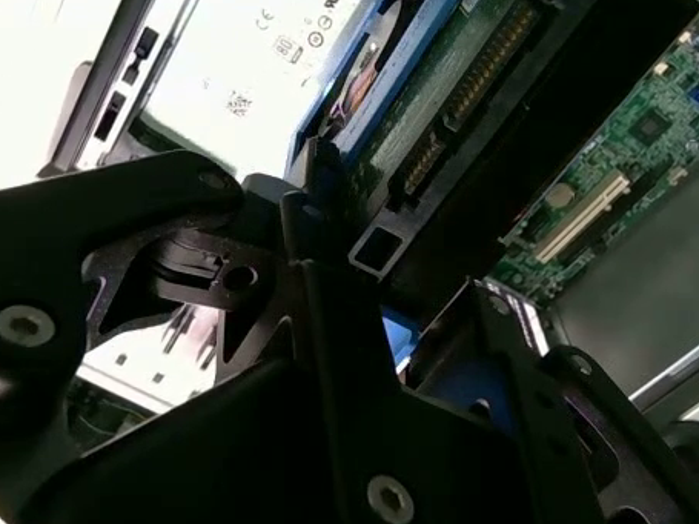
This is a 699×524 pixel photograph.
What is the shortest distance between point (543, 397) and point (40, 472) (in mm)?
73

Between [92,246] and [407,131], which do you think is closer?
[92,246]

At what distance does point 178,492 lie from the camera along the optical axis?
0.06m

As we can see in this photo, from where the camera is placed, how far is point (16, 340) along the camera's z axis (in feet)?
0.22

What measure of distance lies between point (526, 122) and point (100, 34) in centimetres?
38.9

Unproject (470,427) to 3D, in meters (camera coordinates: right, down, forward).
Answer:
(0.017, 0.024, 0.088)

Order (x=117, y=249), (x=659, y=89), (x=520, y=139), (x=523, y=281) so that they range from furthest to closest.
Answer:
(x=523, y=281) > (x=659, y=89) > (x=520, y=139) > (x=117, y=249)

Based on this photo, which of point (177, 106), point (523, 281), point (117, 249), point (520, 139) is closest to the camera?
point (117, 249)

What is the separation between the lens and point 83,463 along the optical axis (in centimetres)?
6.3

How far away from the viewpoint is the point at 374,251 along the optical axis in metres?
0.12

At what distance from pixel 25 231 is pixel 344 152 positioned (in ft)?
0.28

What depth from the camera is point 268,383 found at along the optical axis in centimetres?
8.2

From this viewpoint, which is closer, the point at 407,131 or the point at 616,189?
the point at 407,131

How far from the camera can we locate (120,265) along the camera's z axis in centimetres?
9.4

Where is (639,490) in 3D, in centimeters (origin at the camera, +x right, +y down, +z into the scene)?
(4.9, 3.8, 10.4)

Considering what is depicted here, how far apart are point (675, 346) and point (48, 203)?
37.6 cm

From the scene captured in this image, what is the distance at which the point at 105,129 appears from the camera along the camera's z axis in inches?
10.81

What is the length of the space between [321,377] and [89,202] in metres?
0.04

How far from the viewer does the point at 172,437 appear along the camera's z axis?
0.07m

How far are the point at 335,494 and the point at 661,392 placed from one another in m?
0.34

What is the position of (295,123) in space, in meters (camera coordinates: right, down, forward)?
(-0.025, -0.064, 0.279)

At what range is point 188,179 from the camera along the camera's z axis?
105mm

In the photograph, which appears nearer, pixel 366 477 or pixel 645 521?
pixel 366 477
